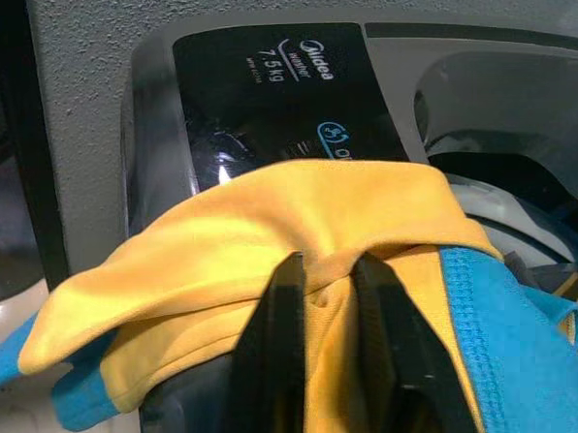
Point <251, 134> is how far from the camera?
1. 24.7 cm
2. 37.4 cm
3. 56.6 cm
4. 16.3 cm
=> 4.
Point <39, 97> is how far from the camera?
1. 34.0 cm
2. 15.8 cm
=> 1.
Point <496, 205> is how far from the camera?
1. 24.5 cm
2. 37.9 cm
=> 2.
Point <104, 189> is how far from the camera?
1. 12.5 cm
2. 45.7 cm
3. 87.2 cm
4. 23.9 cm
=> 2.
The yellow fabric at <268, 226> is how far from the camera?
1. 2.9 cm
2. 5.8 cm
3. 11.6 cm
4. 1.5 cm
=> 3.
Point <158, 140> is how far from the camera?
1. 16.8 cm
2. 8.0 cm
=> 1.
